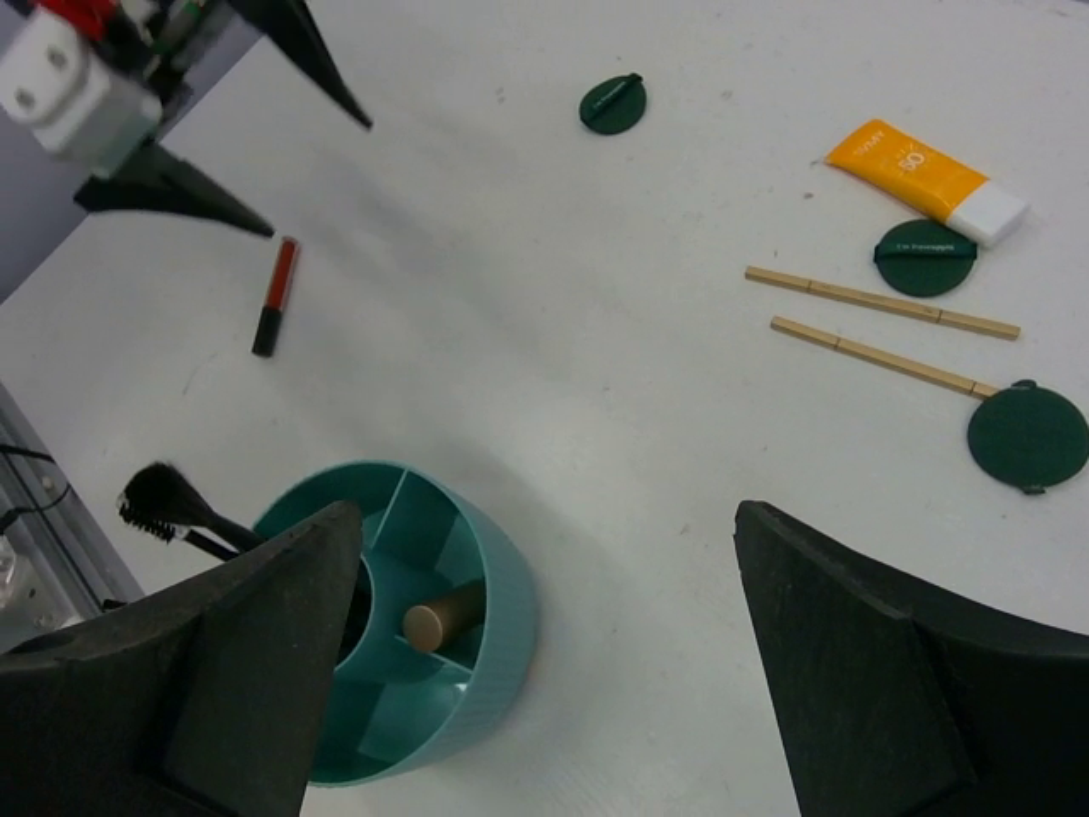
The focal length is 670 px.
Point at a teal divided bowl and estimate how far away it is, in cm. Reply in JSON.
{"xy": [496, 581], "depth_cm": 31.1}
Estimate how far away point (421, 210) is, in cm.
52.2
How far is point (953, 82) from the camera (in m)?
0.431
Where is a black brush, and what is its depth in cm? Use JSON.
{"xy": [172, 504], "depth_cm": 26.5}
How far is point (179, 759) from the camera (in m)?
0.077
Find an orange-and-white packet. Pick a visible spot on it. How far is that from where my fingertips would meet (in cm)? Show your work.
Where the fingertips would meet: at (544, 518), depth ~ 14.9 cm
Orange-and-white packet: at (928, 176), depth ~ 39.4 cm
Forward = object depth - fingertip depth = 39.4 - 14.9 = 24.5 cm
Right of the fingertips ~ 22.5 cm
Down from the fingertips ~ -16.4 cm
Distance = sqrt(forward**2 + right**2 + down**2) = sqrt(24.5**2 + 22.5**2 + (-16.4)**2) = 37.1 cm
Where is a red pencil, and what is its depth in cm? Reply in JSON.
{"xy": [274, 295], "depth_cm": 52.3}
